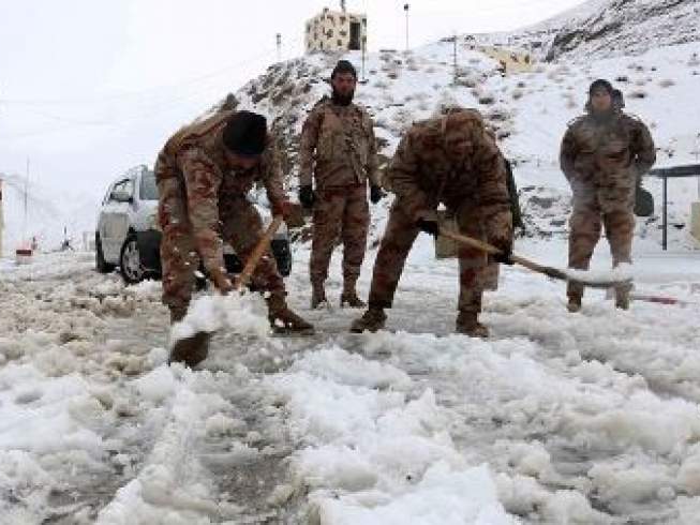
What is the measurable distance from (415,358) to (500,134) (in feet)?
82.7

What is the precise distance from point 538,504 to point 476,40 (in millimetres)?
67016

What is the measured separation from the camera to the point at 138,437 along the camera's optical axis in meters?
3.30

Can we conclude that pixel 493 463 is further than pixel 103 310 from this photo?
No

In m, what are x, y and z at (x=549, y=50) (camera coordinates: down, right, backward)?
(-13.76, 12.95, -56.94)

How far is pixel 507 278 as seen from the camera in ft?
36.6

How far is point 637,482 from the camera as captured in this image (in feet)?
8.53

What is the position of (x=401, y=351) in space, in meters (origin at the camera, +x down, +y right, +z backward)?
(0.50, 0.29, -4.88)

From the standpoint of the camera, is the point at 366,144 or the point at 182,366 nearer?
the point at 182,366

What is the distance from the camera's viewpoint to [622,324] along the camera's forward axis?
5.74m

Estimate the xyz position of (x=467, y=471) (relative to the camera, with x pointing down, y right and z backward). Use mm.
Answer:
(620, 349, -2592)

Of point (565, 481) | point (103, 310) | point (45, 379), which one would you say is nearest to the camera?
point (565, 481)

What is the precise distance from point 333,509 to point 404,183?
3447 millimetres

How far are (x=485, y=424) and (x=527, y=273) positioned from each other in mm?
8767

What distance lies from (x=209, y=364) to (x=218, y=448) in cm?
148

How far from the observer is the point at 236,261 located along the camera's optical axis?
10.1m

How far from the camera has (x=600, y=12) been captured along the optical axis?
200 feet

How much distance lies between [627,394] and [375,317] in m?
2.31

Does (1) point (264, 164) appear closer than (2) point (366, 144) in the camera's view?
Yes

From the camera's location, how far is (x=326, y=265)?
7.33m

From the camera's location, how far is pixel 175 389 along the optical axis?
13.1ft

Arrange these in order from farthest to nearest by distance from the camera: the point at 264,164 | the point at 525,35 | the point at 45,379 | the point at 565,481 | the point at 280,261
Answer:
the point at 525,35 > the point at 280,261 > the point at 264,164 > the point at 45,379 > the point at 565,481

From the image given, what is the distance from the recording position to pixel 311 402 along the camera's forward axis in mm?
3634
